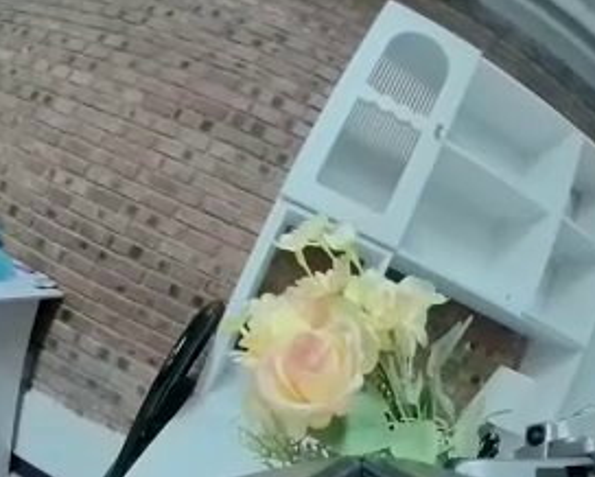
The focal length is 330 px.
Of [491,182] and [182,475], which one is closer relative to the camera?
[182,475]

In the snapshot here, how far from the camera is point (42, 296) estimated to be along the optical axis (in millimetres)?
904

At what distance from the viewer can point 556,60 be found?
1.19 m

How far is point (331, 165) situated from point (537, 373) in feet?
3.07

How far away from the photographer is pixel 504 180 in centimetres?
77.9

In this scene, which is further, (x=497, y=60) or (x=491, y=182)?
(x=497, y=60)

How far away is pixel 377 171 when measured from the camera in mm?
776

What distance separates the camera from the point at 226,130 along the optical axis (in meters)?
1.09

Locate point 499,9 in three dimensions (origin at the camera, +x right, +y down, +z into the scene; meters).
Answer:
(0.841, -1.067, 1.202)

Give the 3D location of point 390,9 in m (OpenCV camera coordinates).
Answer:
(0.228, -0.633, 0.816)

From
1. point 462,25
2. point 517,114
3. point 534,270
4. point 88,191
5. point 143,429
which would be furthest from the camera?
point 462,25

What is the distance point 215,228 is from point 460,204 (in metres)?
0.79

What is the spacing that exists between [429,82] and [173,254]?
2.915ft

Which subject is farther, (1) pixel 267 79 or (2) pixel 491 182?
(1) pixel 267 79

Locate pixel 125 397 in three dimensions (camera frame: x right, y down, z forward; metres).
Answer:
(-0.583, 0.496, 0.972)

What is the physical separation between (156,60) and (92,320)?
90.3 cm

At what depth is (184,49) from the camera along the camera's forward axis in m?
1.12

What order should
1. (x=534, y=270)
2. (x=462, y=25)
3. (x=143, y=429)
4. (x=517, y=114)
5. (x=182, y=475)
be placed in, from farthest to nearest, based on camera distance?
(x=462, y=25)
(x=517, y=114)
(x=534, y=270)
(x=143, y=429)
(x=182, y=475)

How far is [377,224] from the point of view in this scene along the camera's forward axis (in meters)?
0.74

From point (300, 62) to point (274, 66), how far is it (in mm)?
91

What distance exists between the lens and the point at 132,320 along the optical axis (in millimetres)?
1006

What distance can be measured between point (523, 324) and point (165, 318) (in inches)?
43.45

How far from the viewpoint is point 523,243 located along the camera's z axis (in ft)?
2.75
